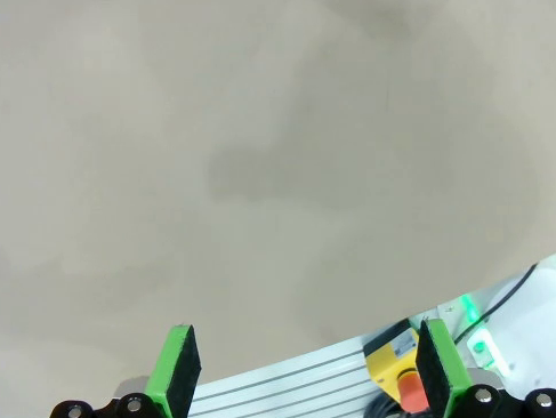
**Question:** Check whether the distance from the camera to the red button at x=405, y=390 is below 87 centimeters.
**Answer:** Yep.

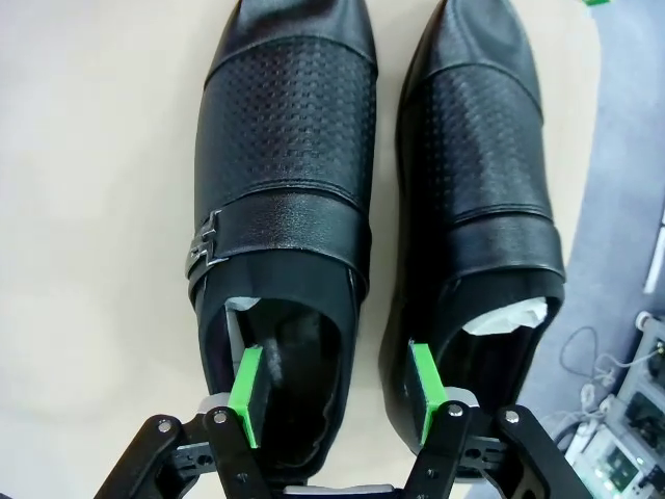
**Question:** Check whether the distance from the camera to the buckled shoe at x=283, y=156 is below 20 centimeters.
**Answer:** Yep.

